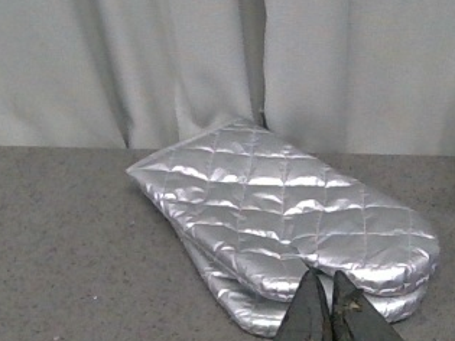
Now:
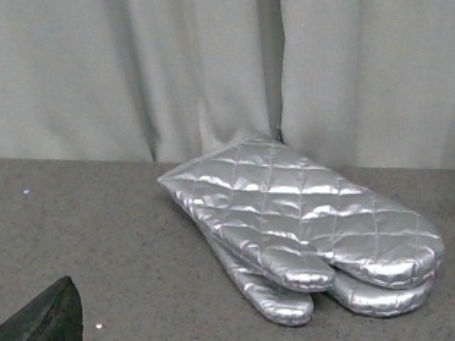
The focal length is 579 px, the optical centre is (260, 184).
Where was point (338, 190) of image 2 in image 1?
[325, 181]
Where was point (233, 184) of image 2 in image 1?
[209, 175]
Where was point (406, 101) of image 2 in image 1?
[401, 83]
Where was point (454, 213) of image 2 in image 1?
[451, 205]
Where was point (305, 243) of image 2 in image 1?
[286, 243]
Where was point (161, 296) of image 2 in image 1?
[126, 303]
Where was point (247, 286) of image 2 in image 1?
[222, 292]
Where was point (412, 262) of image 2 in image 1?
[404, 266]
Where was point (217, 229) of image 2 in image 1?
[189, 227]
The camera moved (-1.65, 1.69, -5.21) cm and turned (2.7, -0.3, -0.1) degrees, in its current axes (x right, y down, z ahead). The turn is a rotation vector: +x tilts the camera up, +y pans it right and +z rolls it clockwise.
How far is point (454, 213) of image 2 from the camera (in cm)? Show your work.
In image 1: (451, 205)
Lens distortion: small
Without the rotation = (451, 205) rotated by (-2.7, 0.3, 0.1) degrees = (455, 233)
Shift in y = 233 − 213 = 20 px
Pixels from centre = 233 − 184 = 49 px
Depth = (focal length × move down − pixels from centre × move ahead) / shift = (579 × 1.69 − 49 × (-5.21)) / 20 = (978.51 − (-255.29)) / 20 = 1233.8 / 20 = 61.7 cm
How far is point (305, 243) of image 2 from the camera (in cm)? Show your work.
In image 1: (286, 243)
Lens distortion: small
Without the rotation = (286, 243) rotated by (-2.7, 0.3, 0.1) degrees = (289, 271)
Shift in y = 271 − 243 = 28 px
Pixels from centre = 271 − 184 = 87 px
Depth = (focal length × move down − pixels from centre × move ahead) / shift = (579 × 1.69 − 87 × (-5.21)) / 28 = (978.51 − (-453.27)) / 28 = 1431.78 / 28 = 51.1 cm
